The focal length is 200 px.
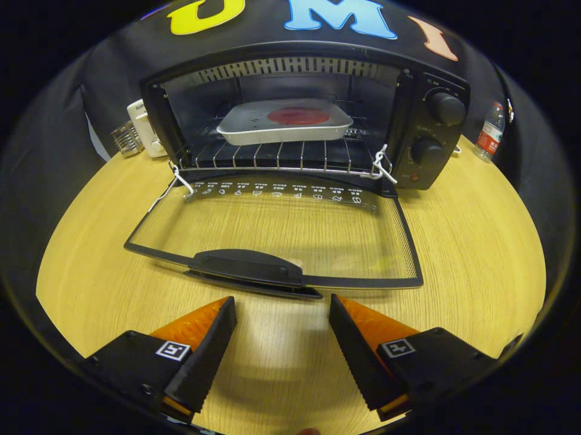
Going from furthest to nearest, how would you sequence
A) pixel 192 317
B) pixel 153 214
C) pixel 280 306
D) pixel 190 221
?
pixel 190 221
pixel 153 214
pixel 280 306
pixel 192 317

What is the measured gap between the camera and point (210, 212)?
20.7cm

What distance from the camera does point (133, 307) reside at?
0.453ft

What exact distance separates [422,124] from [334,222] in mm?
144

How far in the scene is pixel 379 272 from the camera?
158 mm

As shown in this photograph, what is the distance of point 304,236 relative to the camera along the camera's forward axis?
0.184m

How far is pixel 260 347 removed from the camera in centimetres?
12.2

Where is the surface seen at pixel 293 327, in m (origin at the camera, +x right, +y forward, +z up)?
(0.003, 0.133, -0.098)

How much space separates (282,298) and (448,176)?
0.318 metres

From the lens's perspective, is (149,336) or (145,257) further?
(145,257)

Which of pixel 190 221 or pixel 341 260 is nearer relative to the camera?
pixel 341 260

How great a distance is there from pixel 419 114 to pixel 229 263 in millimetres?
213

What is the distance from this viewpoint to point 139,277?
161 mm

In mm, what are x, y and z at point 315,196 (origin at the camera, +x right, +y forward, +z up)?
(27, 212, 26)

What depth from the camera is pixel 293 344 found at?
12.4cm

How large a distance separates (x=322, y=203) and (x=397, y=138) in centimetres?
11.3

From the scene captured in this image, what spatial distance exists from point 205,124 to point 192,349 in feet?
0.982

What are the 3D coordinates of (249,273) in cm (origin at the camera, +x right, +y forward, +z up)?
(-2.6, 12.1, -4.1)

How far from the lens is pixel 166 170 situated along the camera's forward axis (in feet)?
0.915

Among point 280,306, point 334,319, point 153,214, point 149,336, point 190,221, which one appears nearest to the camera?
point 149,336

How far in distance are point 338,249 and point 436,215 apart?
5.54 inches

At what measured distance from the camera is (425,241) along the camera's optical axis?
17.3 centimetres

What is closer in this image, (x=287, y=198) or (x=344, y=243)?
(x=344, y=243)
